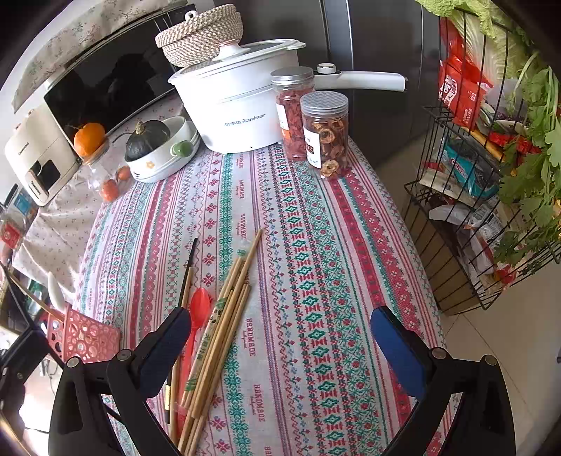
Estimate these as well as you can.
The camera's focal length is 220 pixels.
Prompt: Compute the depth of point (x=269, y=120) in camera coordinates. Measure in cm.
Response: 29.7 cm

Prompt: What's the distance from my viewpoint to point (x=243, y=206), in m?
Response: 0.298 m

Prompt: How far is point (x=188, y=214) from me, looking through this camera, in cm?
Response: 31.1 cm

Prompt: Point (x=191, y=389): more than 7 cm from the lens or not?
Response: yes

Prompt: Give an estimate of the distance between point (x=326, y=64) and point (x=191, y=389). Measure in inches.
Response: 20.5 in

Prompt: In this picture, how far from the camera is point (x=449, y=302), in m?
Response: 0.357 m

